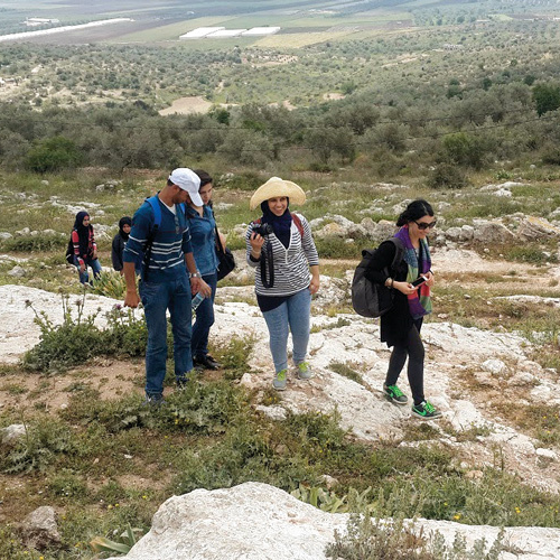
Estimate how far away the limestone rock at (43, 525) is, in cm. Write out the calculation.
Edge pixels: (40, 506), (40, 549)
Physical span: about 25.3 cm
Span in the image = 549 - 506 = 43 px
Focal length: about 610 px
Depth = focal length * physical span / span in the image = 610 * 25.3 / 43 = 358.9 cm
